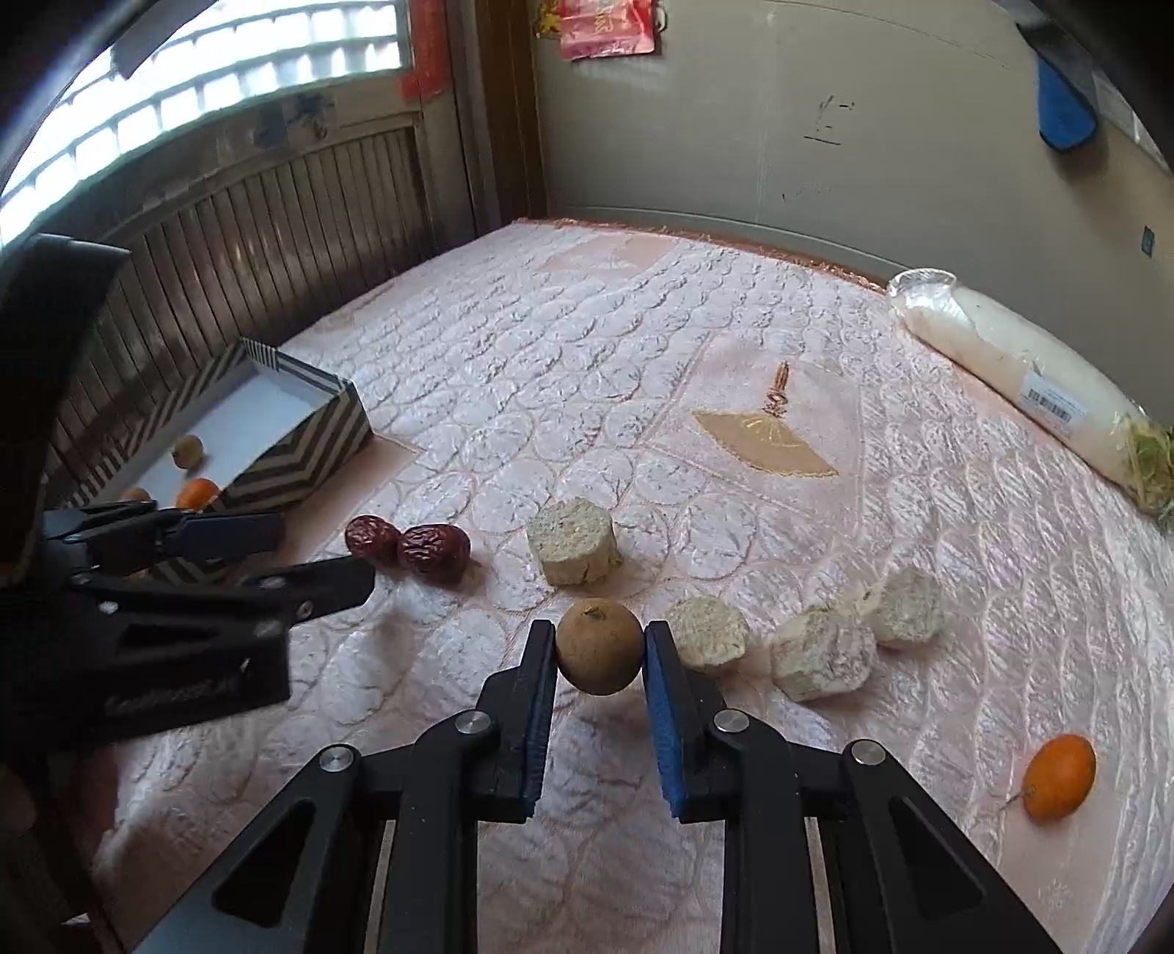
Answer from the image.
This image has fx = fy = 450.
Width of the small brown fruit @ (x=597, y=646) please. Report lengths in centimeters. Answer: My estimate is 2 centimeters.
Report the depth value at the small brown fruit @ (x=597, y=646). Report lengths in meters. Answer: Roughly 0.11 meters.
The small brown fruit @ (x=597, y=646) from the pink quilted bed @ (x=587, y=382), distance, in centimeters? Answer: Looks like 17 centimeters.
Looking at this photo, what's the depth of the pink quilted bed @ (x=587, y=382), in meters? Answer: It's roughly 0.24 meters from the lens.
